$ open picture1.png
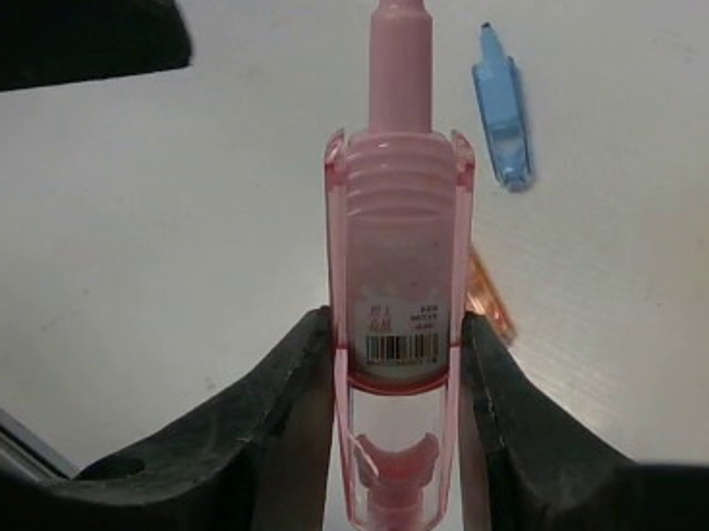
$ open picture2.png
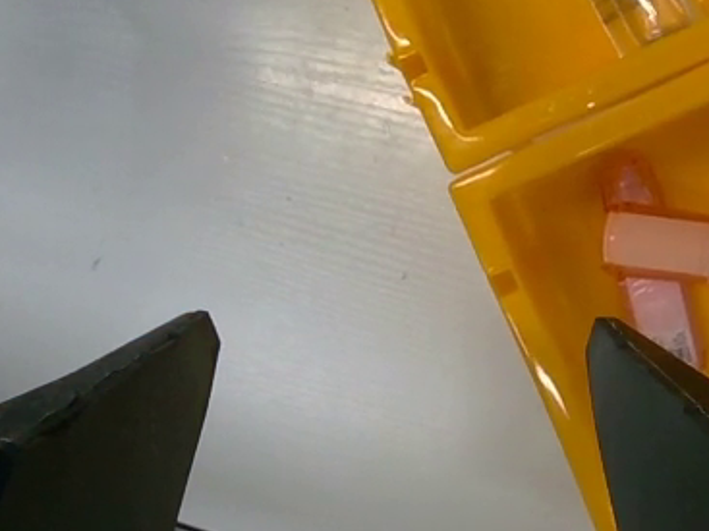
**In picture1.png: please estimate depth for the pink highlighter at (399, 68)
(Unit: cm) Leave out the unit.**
12.7

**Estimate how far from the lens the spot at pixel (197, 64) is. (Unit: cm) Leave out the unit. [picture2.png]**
33.3

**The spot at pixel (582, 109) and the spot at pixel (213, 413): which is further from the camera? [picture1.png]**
spot at pixel (582, 109)

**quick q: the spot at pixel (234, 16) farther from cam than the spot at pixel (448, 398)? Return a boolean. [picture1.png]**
True

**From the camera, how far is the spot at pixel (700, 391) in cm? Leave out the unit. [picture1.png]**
36.1

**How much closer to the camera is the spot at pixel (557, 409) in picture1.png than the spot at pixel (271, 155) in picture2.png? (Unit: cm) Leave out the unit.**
23.3

